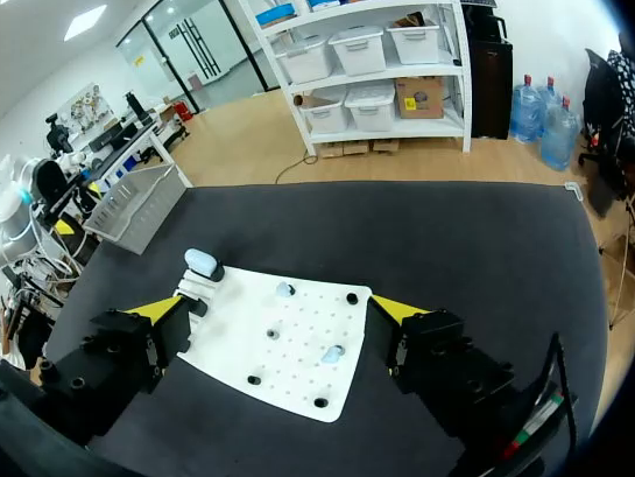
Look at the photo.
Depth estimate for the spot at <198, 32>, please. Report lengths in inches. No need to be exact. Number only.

96

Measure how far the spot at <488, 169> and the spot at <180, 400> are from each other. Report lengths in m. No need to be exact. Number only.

1.72

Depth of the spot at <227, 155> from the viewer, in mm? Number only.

2286

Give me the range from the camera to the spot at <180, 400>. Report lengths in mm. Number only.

242

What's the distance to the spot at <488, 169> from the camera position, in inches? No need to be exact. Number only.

49

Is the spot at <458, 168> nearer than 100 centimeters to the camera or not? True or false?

False.

